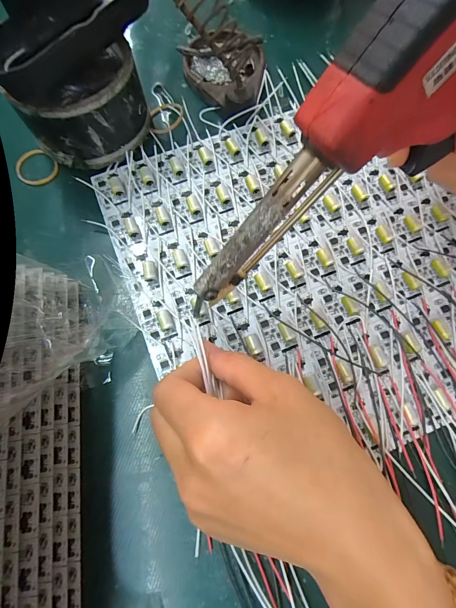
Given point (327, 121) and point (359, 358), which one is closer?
point (327, 121)

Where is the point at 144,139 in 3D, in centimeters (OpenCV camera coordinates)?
(-6.4, -12.6, 23.5)

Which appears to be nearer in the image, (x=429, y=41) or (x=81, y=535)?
(x=429, y=41)

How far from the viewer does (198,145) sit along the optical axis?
0.235 metres

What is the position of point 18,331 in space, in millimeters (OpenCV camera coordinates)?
(-108, 14, 158)

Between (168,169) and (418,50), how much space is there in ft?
0.562

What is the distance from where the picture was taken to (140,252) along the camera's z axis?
0.688 ft

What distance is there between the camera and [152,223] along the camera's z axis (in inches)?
8.48

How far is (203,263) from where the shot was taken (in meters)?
0.206

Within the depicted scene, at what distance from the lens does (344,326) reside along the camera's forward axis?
195mm

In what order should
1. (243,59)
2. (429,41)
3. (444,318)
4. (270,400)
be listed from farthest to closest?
(243,59) > (444,318) > (270,400) > (429,41)

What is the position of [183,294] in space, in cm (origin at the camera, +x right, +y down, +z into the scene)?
(-2.9, -0.6, 20.1)

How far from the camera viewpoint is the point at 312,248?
210 millimetres

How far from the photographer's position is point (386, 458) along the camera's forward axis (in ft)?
0.544

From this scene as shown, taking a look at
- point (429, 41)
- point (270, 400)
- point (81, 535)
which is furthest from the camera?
point (81, 535)

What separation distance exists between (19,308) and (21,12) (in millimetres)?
175

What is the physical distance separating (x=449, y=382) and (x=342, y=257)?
0.331ft

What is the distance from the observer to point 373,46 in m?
0.096

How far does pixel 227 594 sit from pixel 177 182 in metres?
0.253

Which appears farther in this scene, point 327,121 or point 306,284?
point 306,284

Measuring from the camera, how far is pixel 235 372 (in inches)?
5.99

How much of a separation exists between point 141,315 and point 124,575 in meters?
0.140

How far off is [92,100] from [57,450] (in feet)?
0.669
